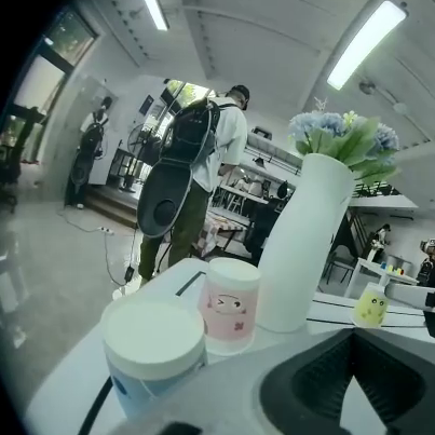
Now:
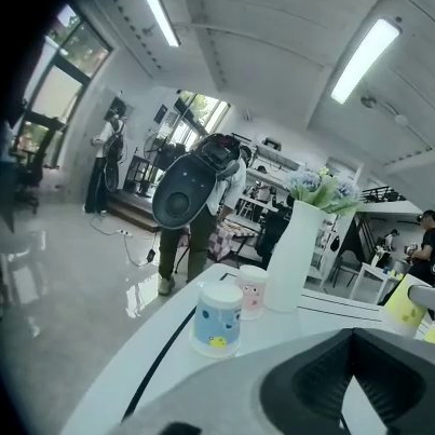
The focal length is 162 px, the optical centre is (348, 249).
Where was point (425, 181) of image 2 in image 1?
[421, 175]
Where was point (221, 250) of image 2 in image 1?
[206, 246]
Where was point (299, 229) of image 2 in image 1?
[309, 197]
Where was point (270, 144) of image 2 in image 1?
[260, 132]
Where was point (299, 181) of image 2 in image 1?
[315, 125]
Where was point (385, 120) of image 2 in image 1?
[383, 108]
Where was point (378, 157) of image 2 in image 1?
hidden
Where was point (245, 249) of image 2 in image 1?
[232, 245]
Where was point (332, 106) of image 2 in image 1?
[328, 92]
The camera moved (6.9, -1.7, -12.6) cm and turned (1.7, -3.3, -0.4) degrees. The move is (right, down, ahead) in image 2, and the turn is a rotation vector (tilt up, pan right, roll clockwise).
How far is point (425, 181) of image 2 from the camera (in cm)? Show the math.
Match in image 1: (421, 175)
Lens distortion: too large to triangulate
Estimated depth ≈ 340.4 cm
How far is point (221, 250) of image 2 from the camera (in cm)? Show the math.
Match in image 1: (206, 246)
Lens distortion: too large to triangulate
Estimated depth ≈ 123.0 cm
